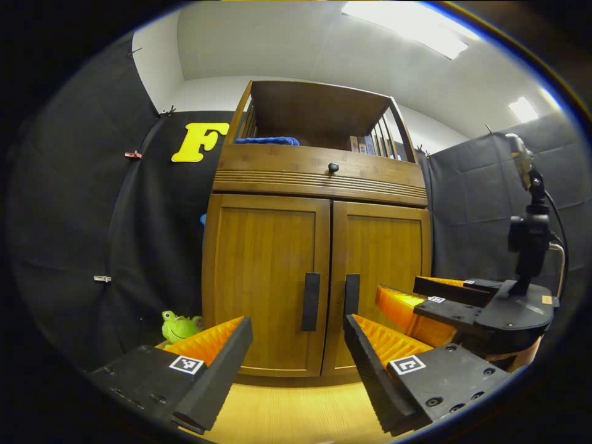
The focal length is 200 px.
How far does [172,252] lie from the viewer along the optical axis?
776mm

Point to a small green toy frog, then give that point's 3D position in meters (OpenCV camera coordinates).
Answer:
(179,326), at (-0.335, 0.339, 0.419)

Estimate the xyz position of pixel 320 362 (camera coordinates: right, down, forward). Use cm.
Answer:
(6.3, 40.5, 38.0)

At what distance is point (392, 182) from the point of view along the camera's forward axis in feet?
1.54

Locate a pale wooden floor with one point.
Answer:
[293,414]

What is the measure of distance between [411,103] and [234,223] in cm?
258.0

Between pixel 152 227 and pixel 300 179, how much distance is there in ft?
2.52

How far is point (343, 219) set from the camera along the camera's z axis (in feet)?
1.47

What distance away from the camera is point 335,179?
0.46 m

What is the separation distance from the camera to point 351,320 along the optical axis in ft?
0.42

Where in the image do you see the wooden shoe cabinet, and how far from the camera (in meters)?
[317, 259], 0.426 meters

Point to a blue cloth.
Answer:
(267, 141)

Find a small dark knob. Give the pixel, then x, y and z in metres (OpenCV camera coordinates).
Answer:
(333, 168), at (0.089, -0.147, 0.451)

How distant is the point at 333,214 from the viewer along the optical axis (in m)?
0.45

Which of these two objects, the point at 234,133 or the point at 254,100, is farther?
the point at 254,100

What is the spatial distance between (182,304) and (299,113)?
3.758ft

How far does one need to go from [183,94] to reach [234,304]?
1782 millimetres

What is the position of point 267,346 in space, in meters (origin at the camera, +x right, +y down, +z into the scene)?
(-0.069, 0.335, 0.377)

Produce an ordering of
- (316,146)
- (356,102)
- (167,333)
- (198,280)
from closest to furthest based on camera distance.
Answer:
(167,333)
(356,102)
(198,280)
(316,146)

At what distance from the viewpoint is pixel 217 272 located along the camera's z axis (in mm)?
392

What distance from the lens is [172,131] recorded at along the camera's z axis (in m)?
0.88

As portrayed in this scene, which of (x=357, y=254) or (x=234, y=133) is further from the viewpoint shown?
(x=234, y=133)
